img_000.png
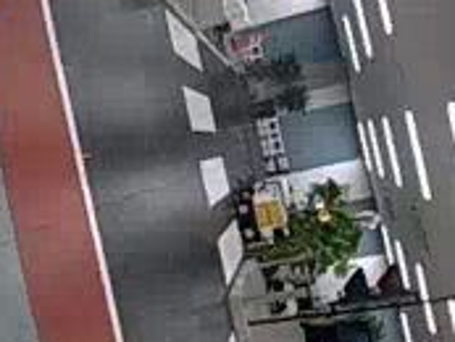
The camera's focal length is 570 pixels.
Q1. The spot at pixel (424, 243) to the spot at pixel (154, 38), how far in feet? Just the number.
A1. 19.0

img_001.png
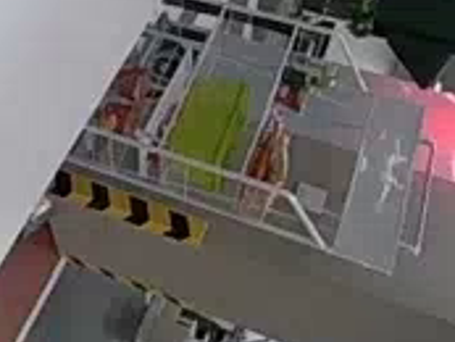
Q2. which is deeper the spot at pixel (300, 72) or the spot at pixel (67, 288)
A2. spot at pixel (67, 288)

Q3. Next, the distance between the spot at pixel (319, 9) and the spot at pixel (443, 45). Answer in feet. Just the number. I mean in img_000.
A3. 24.8

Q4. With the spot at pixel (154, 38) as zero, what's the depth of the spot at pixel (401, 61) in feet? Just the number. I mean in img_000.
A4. 8.7

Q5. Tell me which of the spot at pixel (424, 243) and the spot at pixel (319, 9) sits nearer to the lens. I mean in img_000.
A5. spot at pixel (424, 243)

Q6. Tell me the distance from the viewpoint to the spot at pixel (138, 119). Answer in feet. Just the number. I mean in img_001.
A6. 6.7

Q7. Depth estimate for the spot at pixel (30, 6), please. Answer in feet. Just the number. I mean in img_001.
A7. 1.5

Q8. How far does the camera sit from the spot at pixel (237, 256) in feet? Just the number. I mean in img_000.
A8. 26.7

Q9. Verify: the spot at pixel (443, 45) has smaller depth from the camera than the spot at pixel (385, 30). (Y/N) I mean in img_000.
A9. Y

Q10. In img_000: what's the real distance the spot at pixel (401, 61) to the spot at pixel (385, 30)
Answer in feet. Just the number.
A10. 2.3

